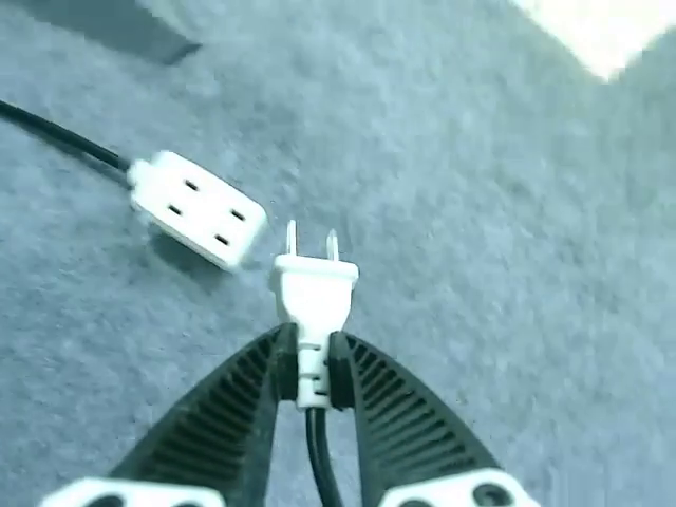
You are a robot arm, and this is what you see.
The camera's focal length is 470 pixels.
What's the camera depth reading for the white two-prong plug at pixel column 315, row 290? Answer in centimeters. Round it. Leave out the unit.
13

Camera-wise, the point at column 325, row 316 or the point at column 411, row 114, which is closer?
point at column 325, row 316

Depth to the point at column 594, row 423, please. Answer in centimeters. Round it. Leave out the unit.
23

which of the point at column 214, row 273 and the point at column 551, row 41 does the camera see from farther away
point at column 551, row 41

